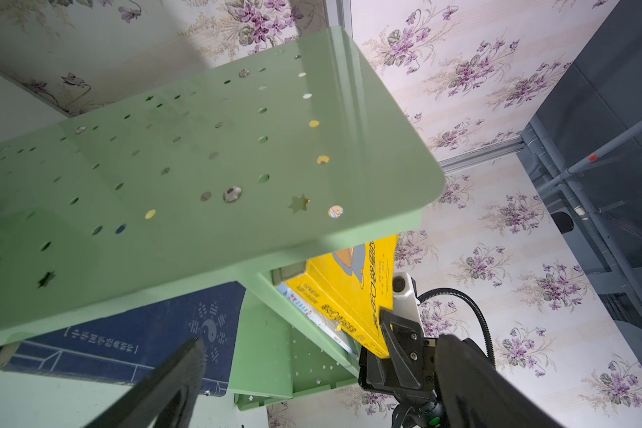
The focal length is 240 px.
Is it false or true that the navy book seen at 133,334 lies on the side of the yellow cartoon-man book seen at 340,293 opposite the right?
Answer:
True.
Which horizontal direction in the image must a gripper holding the yellow cartoon-man book seen at 340,293 go to deliver it to the navy book seen at 133,334, right or left?
Answer:
Left.
